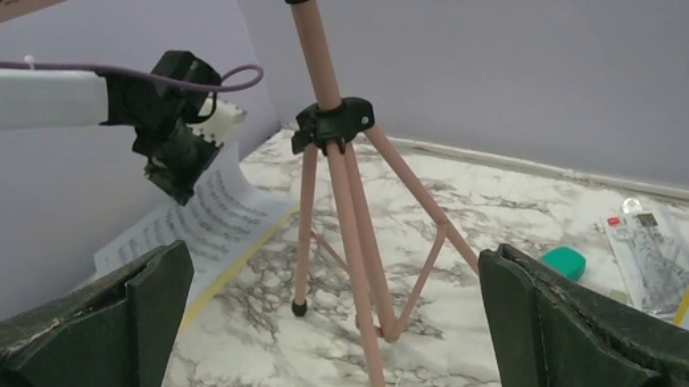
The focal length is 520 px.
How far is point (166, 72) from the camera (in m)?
0.623
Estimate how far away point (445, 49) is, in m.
0.798
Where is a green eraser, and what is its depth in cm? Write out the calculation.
Position in the image: (562, 259)
Edge pixels: (550, 250), (583, 272)
Size in pixels = sqrt((583 - 550)^2 + (272 - 250)^2) = 40 px
Real size: about 4.4 cm
Distance from the camera = focal length * real size / size in pixels = 520 * 4.4 / 40 = 57.2 cm
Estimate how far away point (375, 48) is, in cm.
87.7
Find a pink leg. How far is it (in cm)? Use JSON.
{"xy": [436, 215], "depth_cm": 51.3}
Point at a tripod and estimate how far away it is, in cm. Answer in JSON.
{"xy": [330, 122], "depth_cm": 40.7}
